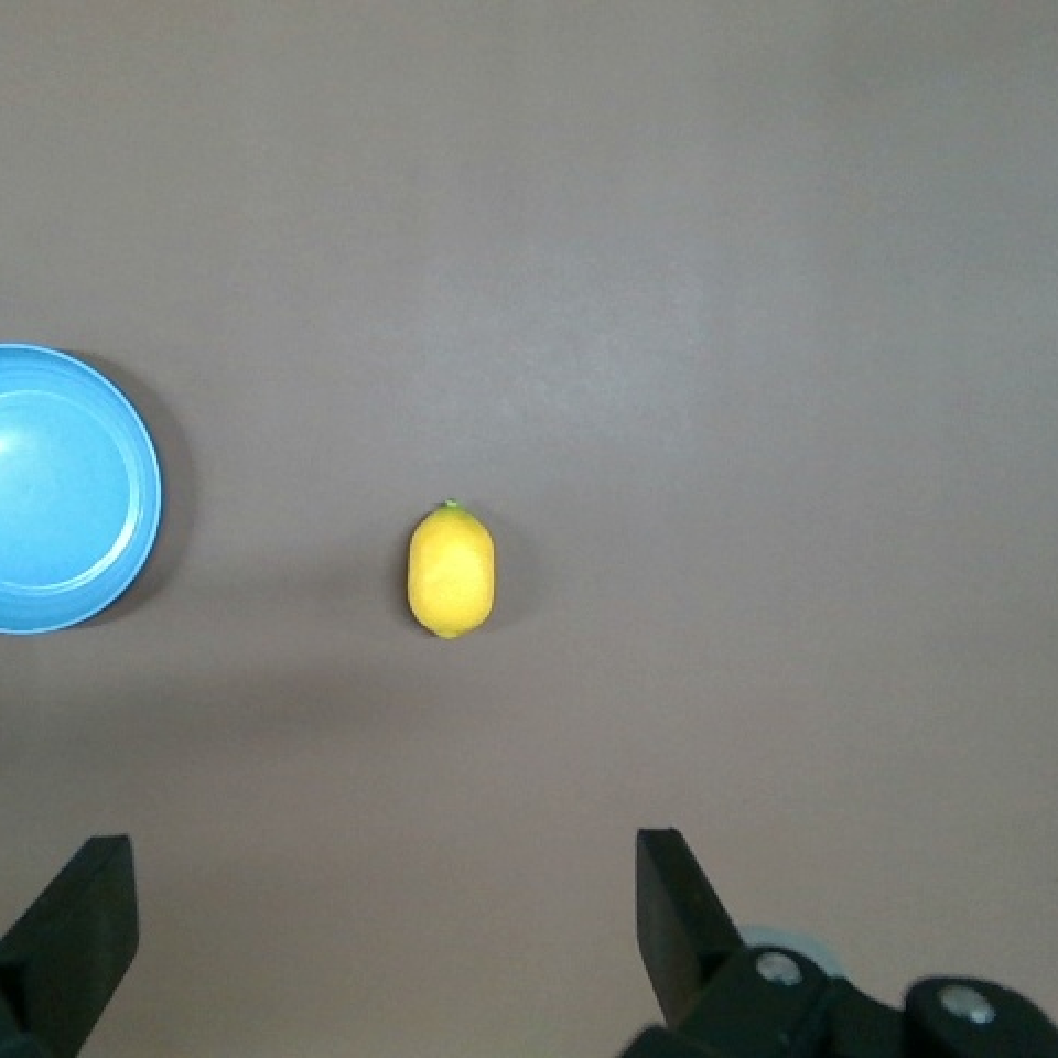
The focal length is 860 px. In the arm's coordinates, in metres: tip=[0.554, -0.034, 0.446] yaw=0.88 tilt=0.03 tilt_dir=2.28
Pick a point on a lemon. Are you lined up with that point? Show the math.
Lemon: at (450, 545)
Spot straight below the gripper: (418, 571)
Error right in the picture ≈ 0.022 m
Error up in the picture ≈ 0.018 m
Picture right, in the arm's axes = (cos(yaw), sin(yaw)) = (cos(0.88), sin(0.88)) = (0.637, 0.771)
Picture up, in the arm's axes = (-sin(yaw), cos(yaw)) = (-0.771, 0.637)
Move = error right * picture right + error up * picture up = 0.022 * (0.637, 0.771) + 0.018 * (-0.771, 0.637) = (0.000, 0.028) m
New position = tip + move = (0.554, -0.034) + (0.000, 0.028) = (0.554, -0.006) m
Length of the move = sqrt(0.000^2 + 0.028^2) = 0.028 m
Lined up (within 0.02 m)? 0.028 >= 0.02, so no
